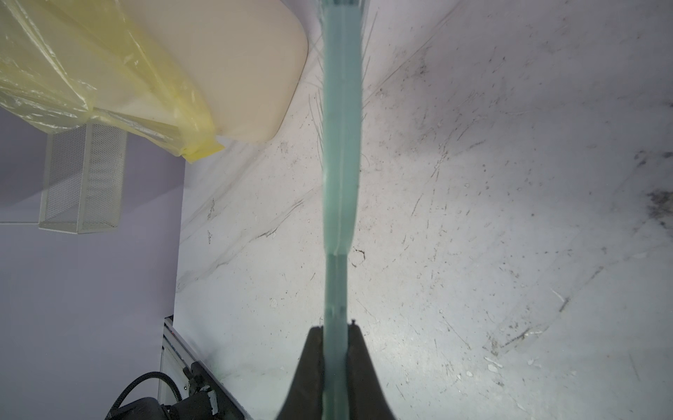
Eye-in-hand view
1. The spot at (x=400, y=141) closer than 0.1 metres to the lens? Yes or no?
no
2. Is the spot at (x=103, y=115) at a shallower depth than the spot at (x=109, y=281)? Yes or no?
yes
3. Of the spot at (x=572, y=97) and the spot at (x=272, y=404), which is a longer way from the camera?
The spot at (x=272, y=404) is further away.
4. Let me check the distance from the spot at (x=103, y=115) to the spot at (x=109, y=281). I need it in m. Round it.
Straight line: 0.52 metres.
